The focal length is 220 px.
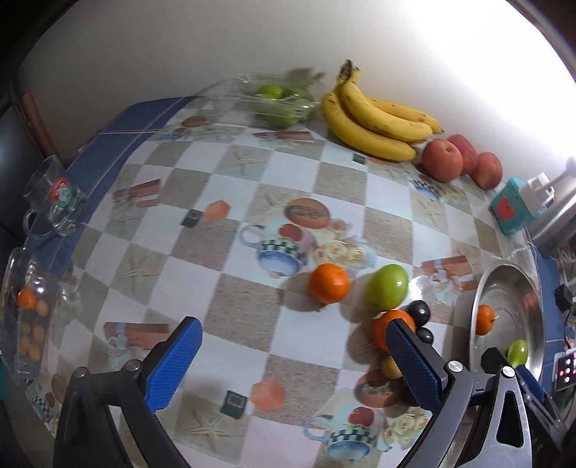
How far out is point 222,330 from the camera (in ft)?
0.620

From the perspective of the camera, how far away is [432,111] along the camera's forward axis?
0.304 meters

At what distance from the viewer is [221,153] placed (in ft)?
0.936

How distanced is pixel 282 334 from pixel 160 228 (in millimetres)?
186

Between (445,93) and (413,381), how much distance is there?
1.568ft

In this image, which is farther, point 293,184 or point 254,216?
point 293,184

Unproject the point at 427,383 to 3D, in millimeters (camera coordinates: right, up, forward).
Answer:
(52, -50, 63)

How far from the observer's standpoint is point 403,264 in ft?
0.748

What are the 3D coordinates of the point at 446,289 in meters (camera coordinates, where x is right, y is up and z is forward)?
(0.186, -0.043, 0.217)

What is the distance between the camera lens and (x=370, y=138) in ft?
0.934

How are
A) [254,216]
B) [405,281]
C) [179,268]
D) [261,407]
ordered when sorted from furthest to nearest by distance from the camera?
[254,216] → [179,268] → [405,281] → [261,407]

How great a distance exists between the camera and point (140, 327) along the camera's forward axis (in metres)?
0.180

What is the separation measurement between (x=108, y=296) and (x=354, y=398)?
0.285 metres

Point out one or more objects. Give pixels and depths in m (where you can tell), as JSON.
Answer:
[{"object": "glass dish", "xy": [28, 316]}, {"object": "bowl", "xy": [504, 284]}, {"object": "green apple", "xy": [387, 287], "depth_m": 0.182}]

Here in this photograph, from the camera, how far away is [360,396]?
0.549ft

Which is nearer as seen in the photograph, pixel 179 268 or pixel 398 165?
pixel 179 268

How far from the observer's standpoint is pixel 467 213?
27.4 cm

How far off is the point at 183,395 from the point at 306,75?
52.9 cm
